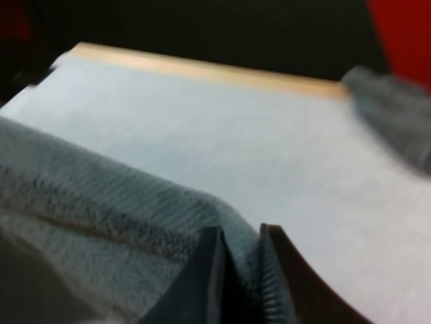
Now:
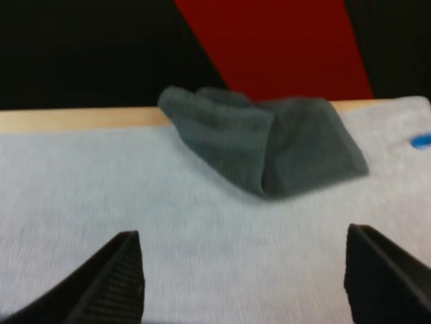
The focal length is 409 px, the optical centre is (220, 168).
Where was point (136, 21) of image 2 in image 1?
[333, 18]
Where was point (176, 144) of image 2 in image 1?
[347, 116]
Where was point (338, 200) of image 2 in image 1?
out of view
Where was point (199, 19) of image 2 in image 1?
[392, 25]
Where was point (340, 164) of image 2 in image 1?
out of view
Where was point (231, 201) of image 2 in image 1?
[387, 171]
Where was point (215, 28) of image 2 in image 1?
[405, 36]
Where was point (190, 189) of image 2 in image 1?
[351, 153]
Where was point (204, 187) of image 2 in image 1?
[365, 154]
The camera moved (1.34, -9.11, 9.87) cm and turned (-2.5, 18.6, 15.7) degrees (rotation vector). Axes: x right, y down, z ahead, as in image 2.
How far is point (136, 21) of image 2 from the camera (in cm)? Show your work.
In image 1: (333, 18)
Lens distortion: small
Corrected for the turn = (333, 18) rotated by (2.5, -18.6, -15.7) degrees = (153, -6)
Parallax in y = -6 − 21 = -27 px
Pixels from centre = -6 − 168 = -174 px
Depth = (focal length × move down − pixels from centre × move ahead) / parallax = (409 × (-9.11) − (-174) × 9.87) / (-27) = (-3725.99 − (-1717.38)) / (-27) = -2008.61 / (-27) = 74.4 cm
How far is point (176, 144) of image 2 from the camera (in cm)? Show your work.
In image 1: (347, 116)
Lens distortion: small
Corrected for the turn = (347, 116) rotated by (2.5, -18.6, -15.7) degrees = (192, 87)
Parallax in y = 87 − 144 = -57 px
Pixels from centre = 87 − 168 = -81 px
Depth = (focal length × move down − pixels from centre × move ahead) / parallax = (409 × (-9.11) − (-81) × 9.87) / (-57) = (-3725.99 − (-799.47)) / (-57) = -2926.52 / (-57) = 51.3 cm
